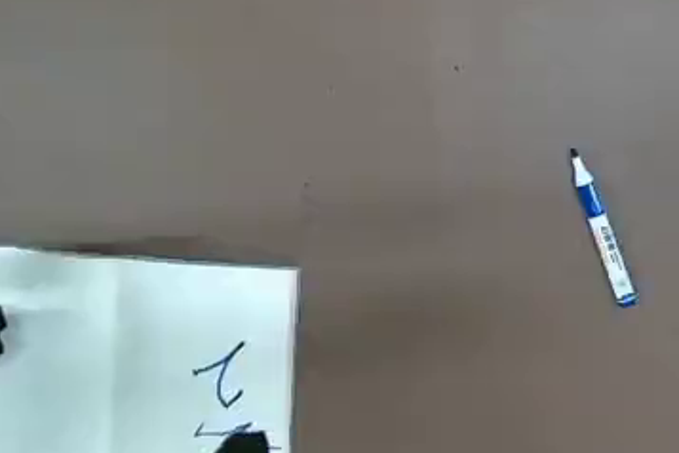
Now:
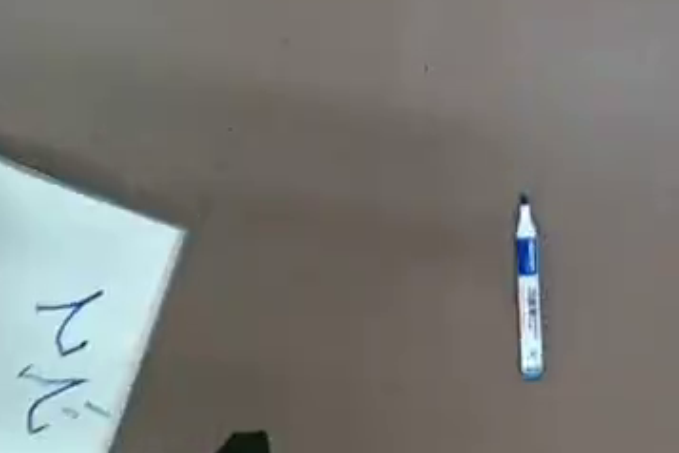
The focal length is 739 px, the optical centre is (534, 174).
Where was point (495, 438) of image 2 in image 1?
[612, 367]
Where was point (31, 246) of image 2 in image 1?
[172, 323]
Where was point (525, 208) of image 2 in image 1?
[577, 159]
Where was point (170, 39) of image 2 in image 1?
[235, 112]
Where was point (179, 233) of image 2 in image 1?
[292, 272]
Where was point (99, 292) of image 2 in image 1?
[241, 343]
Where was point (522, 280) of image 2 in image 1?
[593, 222]
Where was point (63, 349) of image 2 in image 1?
[225, 401]
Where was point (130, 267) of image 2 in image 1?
[259, 315]
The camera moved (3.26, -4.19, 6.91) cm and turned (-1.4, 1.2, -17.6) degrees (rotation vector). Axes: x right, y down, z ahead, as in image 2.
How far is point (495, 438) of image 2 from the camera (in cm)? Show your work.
Match in image 1: (612, 367)
Lens distortion: small
With the camera's turn undone = (612, 367) rotated by (1.4, -1.2, 17.6) degrees = (537, 360)
Parallax in y = 360 − 438 = -78 px
Pixels from centre = 360 − 174 = 186 px
Depth = (focal length × move down − pixels from centre × move ahead) / parallax = (739 × (-4.19) − 186 × 6.91) / (-78) = (-3096.41 − 1285.26) / (-78) = -4381.67 / (-78) = 56.2 cm
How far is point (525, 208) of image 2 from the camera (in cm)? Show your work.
Match in image 1: (577, 159)
Lens distortion: small
With the camera's turn undone = (577, 159) rotated by (1.4, -1.2, 17.6) degrees = (567, 153)
Parallax in y = 153 − 208 = -55 px
Pixels from centre = 153 − 174 = -21 px
Depth = (focal length × move down − pixels from centre × move ahead) / parallax = (739 × (-4.19) − (-21) × 6.91) / (-55) = (-3096.41 − (-145.11)) / (-55) = -2951.3 / (-55) = 53.7 cm
